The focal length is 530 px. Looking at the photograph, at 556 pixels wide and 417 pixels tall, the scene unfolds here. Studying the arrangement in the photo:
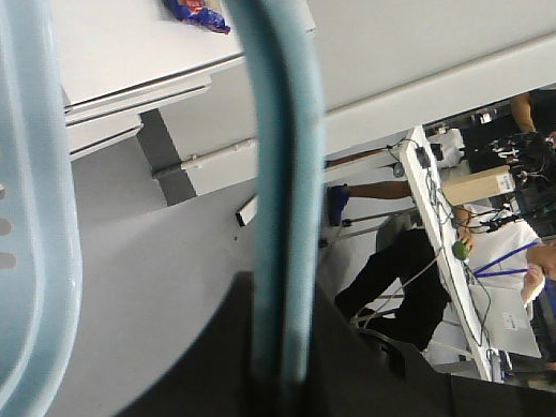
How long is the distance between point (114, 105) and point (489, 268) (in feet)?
6.579

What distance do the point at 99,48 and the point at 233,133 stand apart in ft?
3.065

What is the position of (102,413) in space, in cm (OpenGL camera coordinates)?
(-39.9, -46.4, -124.9)

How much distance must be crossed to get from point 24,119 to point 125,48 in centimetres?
35.8

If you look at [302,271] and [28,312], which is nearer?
[302,271]

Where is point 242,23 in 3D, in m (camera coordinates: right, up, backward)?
(-0.005, 0.027, -0.077)

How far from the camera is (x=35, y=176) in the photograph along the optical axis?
0.235m

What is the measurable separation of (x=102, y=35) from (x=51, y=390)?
0.391 metres

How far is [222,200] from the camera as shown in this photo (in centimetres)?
190.9

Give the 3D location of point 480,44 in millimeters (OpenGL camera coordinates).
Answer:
(447, 363, -1162)

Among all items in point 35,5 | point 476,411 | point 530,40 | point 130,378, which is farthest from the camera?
point 130,378

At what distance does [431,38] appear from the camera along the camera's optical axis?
117.9cm

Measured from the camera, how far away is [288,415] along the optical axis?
0.275 feet

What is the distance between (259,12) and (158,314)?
4.848 ft

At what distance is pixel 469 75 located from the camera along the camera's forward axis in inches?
46.84

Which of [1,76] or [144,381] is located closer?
[1,76]

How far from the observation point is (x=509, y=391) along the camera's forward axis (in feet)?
1.563

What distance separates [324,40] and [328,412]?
1.248 metres

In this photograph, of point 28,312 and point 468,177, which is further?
point 468,177

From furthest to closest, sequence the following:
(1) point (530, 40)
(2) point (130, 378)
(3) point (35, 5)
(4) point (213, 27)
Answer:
(2) point (130, 378), (1) point (530, 40), (4) point (213, 27), (3) point (35, 5)

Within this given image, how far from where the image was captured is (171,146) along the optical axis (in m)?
1.508

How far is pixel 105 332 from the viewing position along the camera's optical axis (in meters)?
1.303

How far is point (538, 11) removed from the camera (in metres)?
1.104
